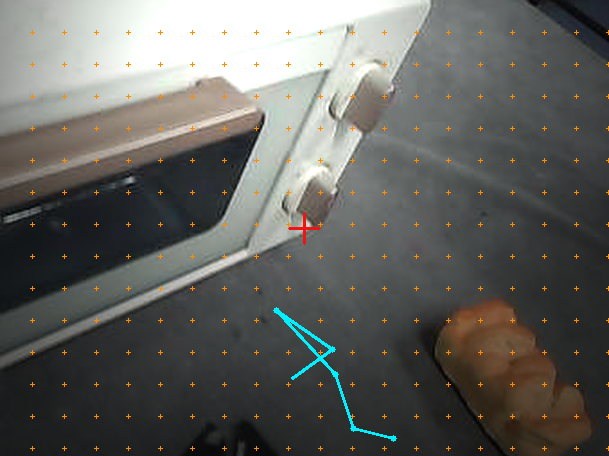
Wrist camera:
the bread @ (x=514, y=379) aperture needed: 6 cm
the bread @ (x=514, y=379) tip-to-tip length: 11 cm
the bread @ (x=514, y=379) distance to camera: 49 cm
